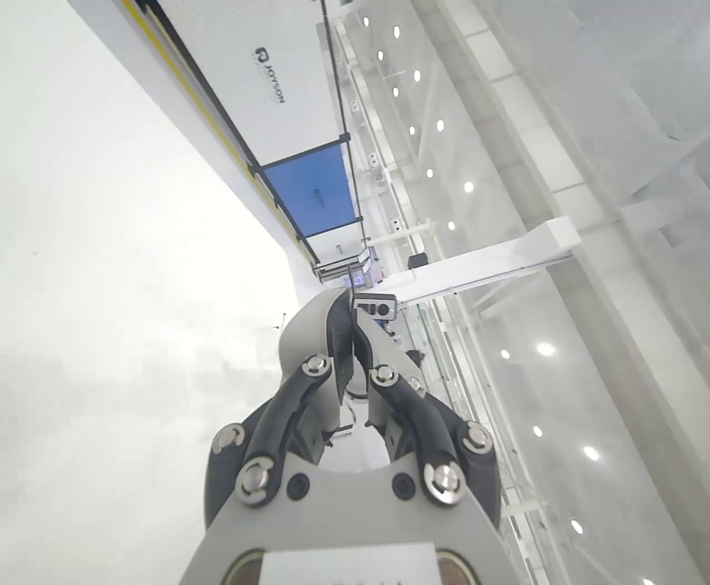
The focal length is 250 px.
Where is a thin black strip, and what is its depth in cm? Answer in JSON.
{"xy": [344, 137], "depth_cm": 221.9}
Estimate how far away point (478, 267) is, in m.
3.393
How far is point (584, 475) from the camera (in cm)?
358.5
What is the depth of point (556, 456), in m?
4.027
